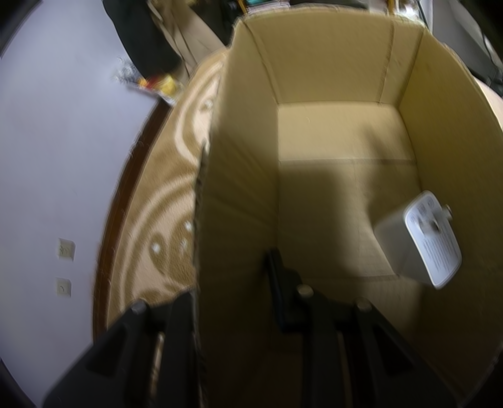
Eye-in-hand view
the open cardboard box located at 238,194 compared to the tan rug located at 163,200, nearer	The open cardboard box
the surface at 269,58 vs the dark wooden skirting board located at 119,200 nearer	The surface at 269,58
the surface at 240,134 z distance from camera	3.7 inches
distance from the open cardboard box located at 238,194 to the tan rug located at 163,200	6.8 inches
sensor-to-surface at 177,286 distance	7.4 inches
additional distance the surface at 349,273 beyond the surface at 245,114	1.1 inches
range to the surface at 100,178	29.2 inches
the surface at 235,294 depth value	3.3 inches
